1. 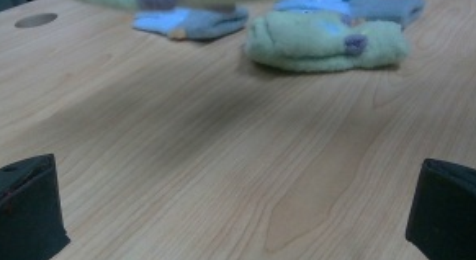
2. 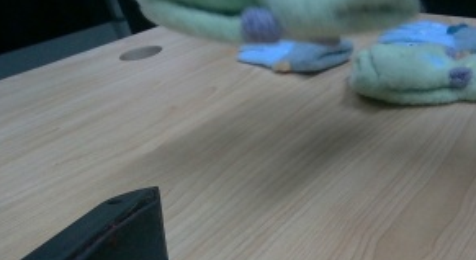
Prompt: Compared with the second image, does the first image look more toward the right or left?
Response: right

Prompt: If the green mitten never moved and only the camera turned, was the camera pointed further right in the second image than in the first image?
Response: no

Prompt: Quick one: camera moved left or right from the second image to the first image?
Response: right

